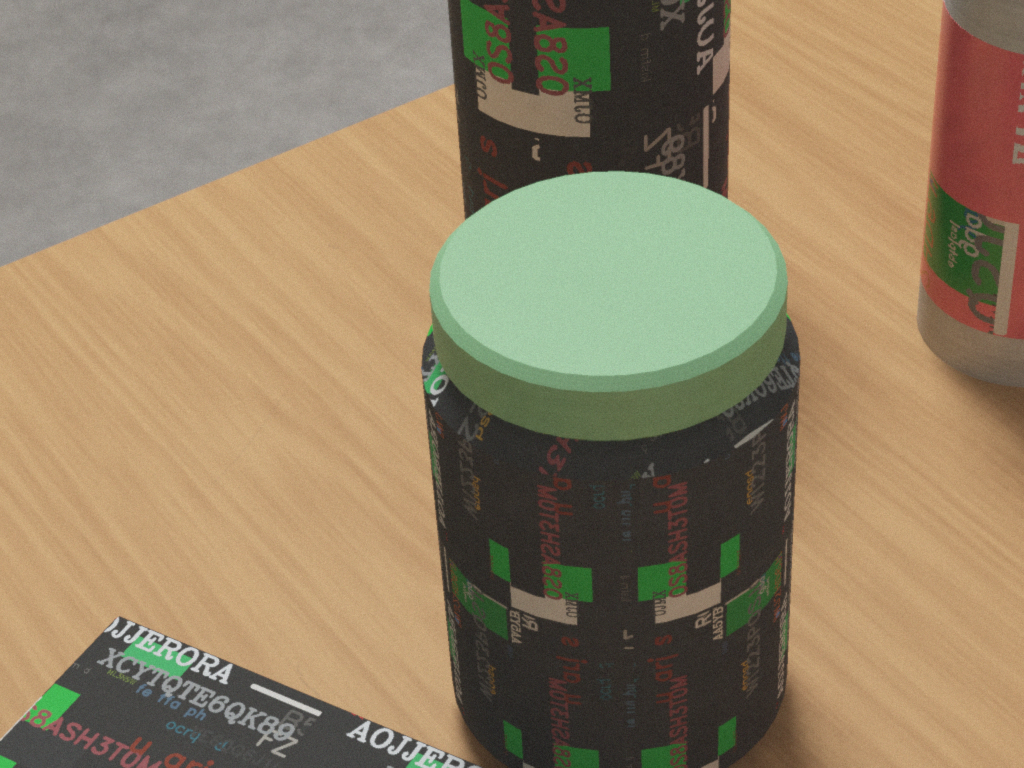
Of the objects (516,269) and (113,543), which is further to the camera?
(113,543)

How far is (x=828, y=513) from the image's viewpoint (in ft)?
1.702

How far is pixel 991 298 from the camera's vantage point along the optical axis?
536mm

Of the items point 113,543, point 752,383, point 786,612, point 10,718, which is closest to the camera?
point 752,383

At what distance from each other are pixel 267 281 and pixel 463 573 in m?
0.186

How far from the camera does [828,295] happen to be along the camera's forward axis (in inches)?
22.88

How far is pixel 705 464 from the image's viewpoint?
15.65 inches

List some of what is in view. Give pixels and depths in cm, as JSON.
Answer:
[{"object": "jar", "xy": [614, 472], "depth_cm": 39.5}]

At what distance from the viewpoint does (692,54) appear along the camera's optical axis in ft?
1.750

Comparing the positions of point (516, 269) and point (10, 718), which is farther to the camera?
point (10, 718)

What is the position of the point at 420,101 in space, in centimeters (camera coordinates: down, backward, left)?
(-8.3, -66.1, 2.7)

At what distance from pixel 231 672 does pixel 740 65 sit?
278mm

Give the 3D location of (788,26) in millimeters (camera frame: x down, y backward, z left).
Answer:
(-109, -683, -84)

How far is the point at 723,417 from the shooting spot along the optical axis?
1.312 ft

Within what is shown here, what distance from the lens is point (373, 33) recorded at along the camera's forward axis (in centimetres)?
229.3

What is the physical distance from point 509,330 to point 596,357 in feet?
0.057

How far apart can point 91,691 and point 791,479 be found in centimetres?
15.7

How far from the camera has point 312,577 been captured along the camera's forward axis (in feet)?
1.677
